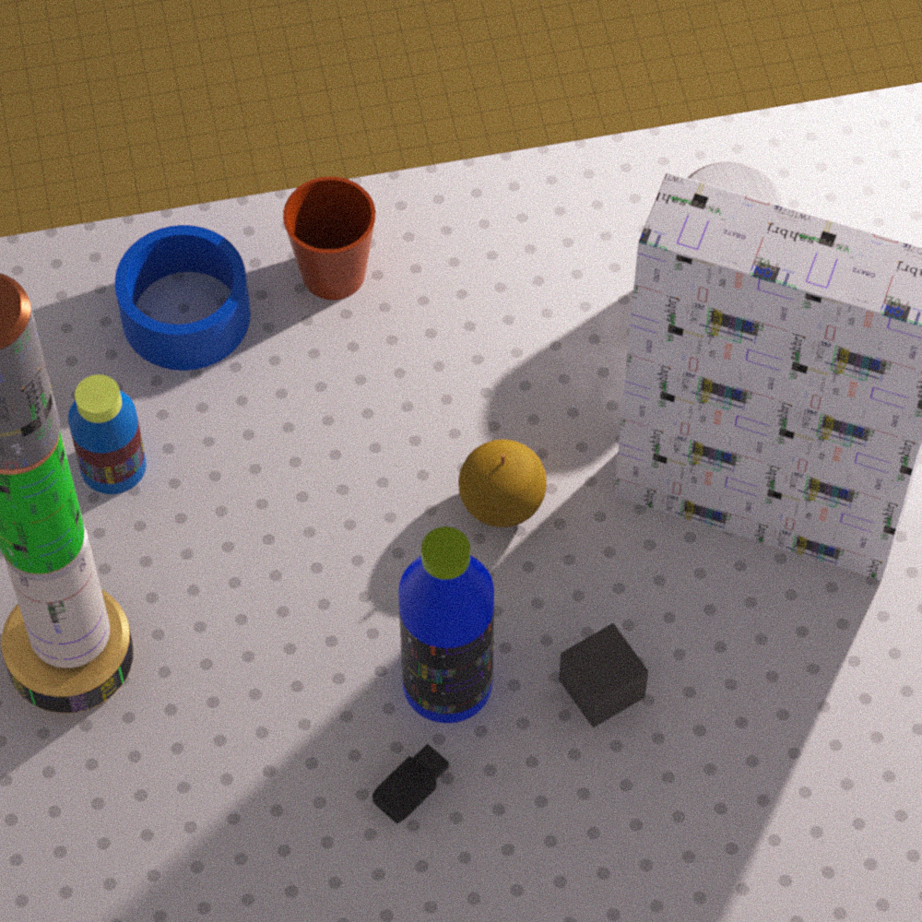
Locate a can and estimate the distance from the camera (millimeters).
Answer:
(41, 515), 1654 millimeters

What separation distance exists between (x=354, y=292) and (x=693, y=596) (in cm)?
34.1

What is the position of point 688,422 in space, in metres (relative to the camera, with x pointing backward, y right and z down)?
(-1.821, 0.148, -0.025)

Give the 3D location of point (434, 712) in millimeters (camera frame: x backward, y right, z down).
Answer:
(-1841, -17, 166)

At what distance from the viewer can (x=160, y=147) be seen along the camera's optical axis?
3.190 meters

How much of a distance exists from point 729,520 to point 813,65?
144.5 centimetres

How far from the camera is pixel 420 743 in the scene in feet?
6.060

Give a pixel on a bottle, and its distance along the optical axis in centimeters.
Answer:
(446, 629), 173.6 centimeters

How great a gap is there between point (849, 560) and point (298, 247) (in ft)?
1.448

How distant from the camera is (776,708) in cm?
185.9

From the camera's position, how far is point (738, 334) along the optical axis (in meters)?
1.712

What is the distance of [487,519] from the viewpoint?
1.899 m

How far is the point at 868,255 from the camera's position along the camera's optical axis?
1.661 meters

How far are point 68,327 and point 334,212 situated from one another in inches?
8.21

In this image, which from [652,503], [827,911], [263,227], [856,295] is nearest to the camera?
[856,295]

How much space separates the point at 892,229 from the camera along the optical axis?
6.728 ft

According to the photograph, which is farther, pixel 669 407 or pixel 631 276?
pixel 631 276

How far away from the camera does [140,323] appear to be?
1954 millimetres

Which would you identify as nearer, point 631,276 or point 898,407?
point 898,407
